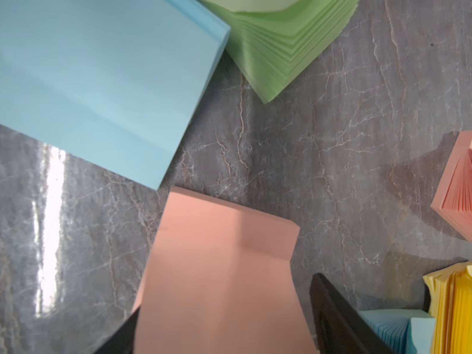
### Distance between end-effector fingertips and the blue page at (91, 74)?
about 4.2 in

